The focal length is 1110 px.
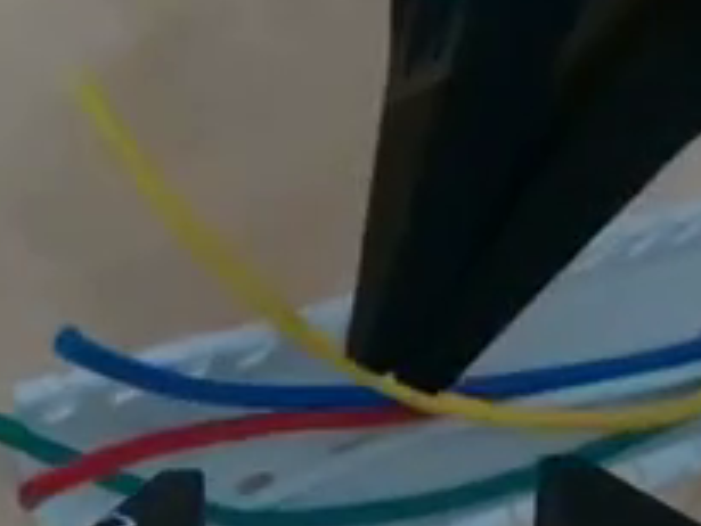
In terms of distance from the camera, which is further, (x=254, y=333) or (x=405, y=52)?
(x=254, y=333)

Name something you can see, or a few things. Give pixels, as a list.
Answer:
- cables (220,394)
- yellow wire (176,199)

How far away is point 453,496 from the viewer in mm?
259

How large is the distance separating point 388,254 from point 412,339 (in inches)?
0.45

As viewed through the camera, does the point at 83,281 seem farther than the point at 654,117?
Yes

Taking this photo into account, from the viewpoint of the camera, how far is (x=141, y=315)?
249mm

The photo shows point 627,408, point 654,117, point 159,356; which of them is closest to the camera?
point 654,117

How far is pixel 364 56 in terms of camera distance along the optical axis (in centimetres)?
28.9

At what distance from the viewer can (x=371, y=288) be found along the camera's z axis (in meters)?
0.137

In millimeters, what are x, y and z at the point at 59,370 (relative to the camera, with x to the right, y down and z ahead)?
(-64, 24, 240)

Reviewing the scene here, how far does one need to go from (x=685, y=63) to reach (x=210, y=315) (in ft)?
0.510

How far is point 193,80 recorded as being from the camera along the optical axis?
27.2cm

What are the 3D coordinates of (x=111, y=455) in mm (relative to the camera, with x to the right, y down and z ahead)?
(-53, 42, 237)

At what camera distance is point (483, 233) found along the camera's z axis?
0.130 metres

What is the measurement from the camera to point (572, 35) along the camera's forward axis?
0.405ft

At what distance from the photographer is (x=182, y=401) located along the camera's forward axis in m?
0.246

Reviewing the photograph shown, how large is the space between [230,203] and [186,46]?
42 millimetres

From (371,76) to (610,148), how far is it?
0.171 metres
